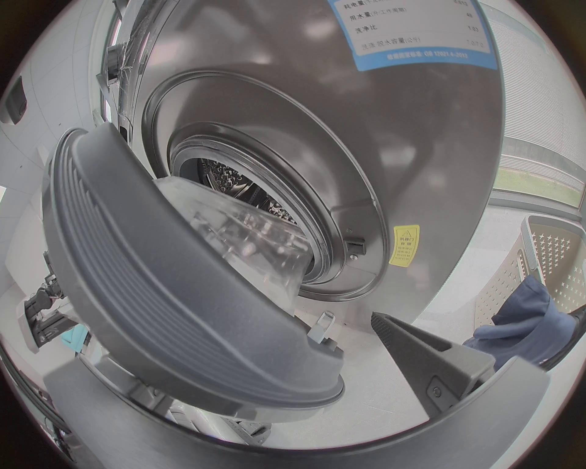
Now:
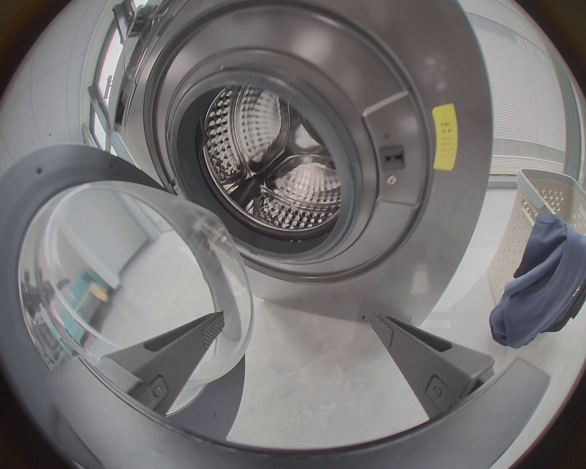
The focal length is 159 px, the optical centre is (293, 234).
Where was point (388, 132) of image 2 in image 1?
[352, 227]
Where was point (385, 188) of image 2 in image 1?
[349, 259]
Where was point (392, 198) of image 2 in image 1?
[356, 266]
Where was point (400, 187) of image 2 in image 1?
[362, 262]
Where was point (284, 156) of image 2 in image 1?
hidden
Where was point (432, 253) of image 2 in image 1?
[393, 302]
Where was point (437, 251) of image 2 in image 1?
[398, 302]
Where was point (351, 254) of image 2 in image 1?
[328, 284]
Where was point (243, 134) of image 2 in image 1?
hidden
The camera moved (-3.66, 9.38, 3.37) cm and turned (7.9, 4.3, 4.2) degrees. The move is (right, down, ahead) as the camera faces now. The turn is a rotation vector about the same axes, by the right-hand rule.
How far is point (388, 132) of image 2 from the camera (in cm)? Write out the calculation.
In image 1: (352, 227)
Lens distortion: too large to triangulate
Depth ≈ 10.5 cm
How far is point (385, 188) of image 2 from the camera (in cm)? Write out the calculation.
In image 1: (349, 259)
Lens distortion: too large to triangulate
Depth ≈ 14.1 cm
